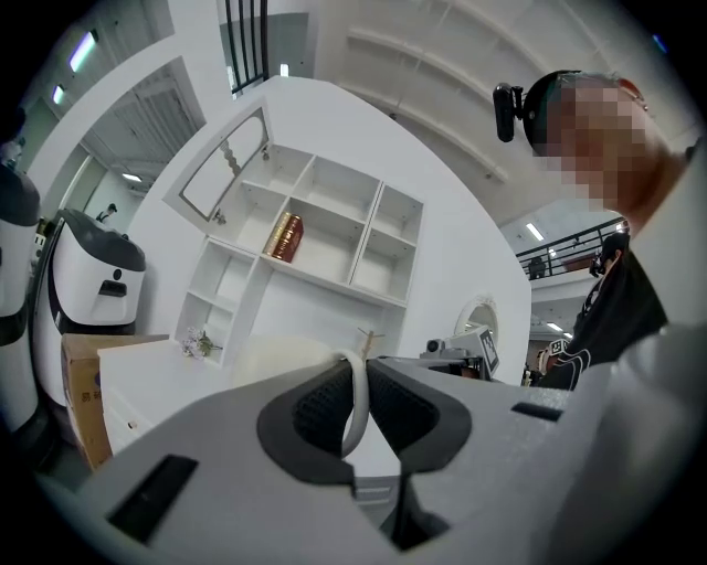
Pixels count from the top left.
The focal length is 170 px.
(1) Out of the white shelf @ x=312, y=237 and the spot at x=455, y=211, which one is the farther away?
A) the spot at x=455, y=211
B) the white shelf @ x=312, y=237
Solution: A)
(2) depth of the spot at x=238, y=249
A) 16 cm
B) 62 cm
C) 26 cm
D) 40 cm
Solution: B)
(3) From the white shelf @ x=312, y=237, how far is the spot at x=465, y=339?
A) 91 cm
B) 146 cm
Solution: A)
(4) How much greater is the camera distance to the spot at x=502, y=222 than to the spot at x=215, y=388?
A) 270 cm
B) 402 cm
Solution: A)
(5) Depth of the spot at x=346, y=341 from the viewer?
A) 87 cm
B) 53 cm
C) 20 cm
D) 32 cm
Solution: A)
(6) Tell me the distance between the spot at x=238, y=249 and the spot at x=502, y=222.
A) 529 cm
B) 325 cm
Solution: A)
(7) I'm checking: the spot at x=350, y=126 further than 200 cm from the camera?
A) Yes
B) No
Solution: B)
